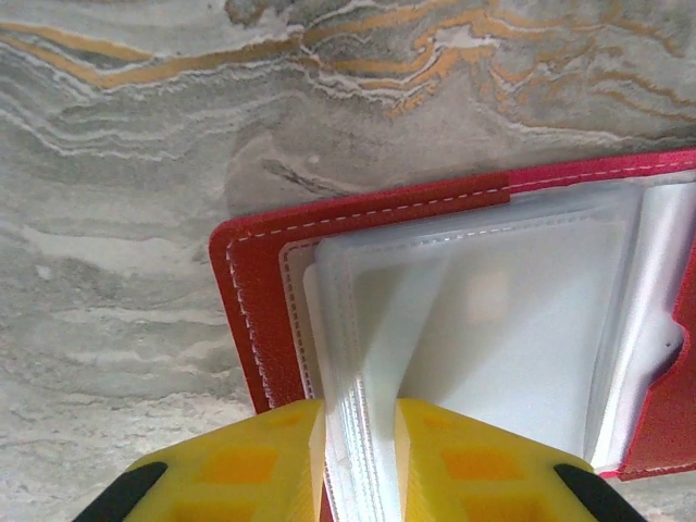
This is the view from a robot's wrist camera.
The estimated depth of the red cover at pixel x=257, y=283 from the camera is 8.3cm.
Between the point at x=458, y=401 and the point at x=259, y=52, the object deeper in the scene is the point at x=458, y=401.
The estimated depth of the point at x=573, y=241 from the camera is 8.9cm.
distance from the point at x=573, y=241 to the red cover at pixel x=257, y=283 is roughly 6.6cm
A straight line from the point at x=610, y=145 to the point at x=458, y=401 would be 6.4cm long.
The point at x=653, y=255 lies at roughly 9.6cm from the camera.
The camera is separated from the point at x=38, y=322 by 8.1cm.
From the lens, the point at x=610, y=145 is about 8.6cm away.
